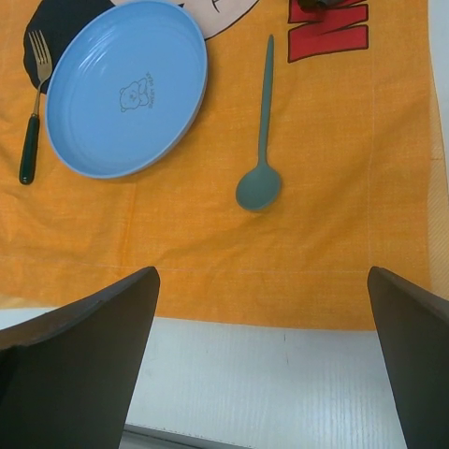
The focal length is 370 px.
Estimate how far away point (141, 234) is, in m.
0.36
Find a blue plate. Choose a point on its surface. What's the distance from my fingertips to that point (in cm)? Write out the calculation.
Where the fingertips would meet: at (259, 272), depth ~ 14.9 cm
Blue plate: at (127, 84), depth ~ 39.8 cm
Ahead = object depth - fingertip depth = 39.8 - 14.9 = 24.9 cm
Right of the fingertips ~ -14.8 cm
Down from the fingertips ~ -17.7 cm
Distance = sqrt(ahead**2 + right**2 + down**2) = sqrt(24.9**2 + (-14.8)**2 + (-17.7)**2) = 33.9 cm
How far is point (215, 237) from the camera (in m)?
0.33
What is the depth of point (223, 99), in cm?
35.8
